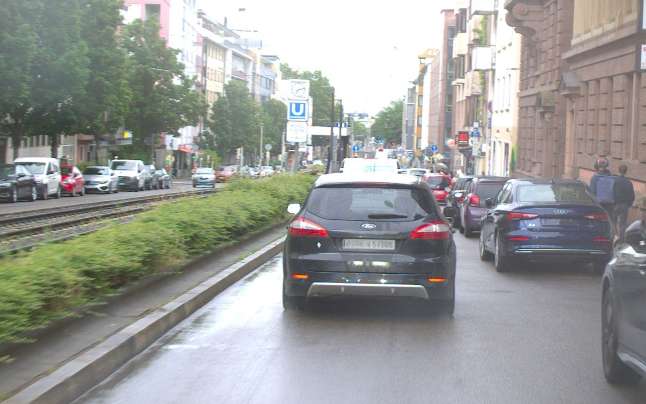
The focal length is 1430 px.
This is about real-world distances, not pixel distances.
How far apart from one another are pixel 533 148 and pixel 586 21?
42.8 feet

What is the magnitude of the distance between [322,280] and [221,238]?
685 centimetres

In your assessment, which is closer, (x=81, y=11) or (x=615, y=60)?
(x=615, y=60)

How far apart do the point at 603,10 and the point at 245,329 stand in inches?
1143

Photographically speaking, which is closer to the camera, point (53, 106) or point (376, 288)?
point (376, 288)

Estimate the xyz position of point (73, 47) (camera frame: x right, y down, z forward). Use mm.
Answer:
(-12502, -7676, 71812)

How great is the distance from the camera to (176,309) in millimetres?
13010

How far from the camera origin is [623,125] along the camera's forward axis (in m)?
36.0

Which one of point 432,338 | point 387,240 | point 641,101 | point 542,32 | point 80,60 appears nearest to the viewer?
point 432,338

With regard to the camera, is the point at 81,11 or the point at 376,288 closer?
the point at 376,288

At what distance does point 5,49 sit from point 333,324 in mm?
47650

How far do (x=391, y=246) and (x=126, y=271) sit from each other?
8.78 feet

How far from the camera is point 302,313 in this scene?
1390 centimetres

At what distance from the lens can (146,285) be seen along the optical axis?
14.0m

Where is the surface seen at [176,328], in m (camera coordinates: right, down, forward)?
(-1.31, 1.13, 12.86)

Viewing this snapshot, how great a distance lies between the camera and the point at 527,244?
21.3 meters

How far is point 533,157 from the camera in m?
58.6

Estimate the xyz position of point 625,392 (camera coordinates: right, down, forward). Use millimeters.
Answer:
(2047, 1282, 9713)

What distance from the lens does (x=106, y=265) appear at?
42.5ft

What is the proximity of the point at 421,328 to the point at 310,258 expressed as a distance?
1411 mm

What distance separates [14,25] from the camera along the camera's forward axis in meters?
58.7

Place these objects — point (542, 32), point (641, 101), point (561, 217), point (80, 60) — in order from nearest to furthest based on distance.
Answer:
point (561, 217)
point (641, 101)
point (542, 32)
point (80, 60)

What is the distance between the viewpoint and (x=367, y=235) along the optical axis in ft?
45.3
